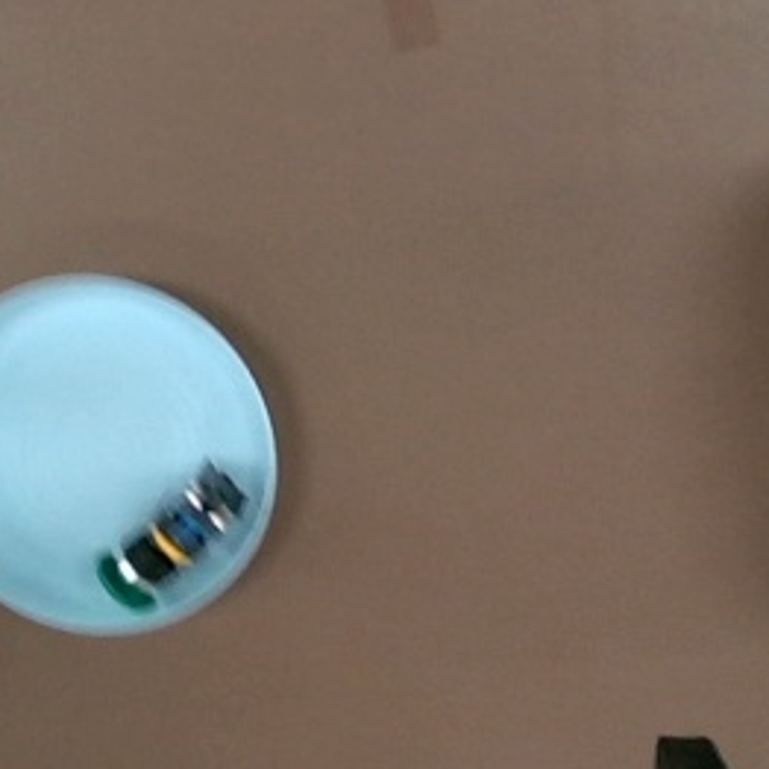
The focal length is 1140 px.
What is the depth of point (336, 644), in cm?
61.4
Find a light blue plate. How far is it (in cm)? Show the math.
Position in the image: (80, 397)
Edges: (95, 277), (95, 632)
Size in the image = 632 - 277 = 355 px
Actual size ≈ 18.7 cm
Distance from the camera = focal length · actual size / size in the image = 1140 · 18.7 / 355 = 60.1 cm
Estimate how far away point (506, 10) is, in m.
0.56
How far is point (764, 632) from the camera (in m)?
0.61
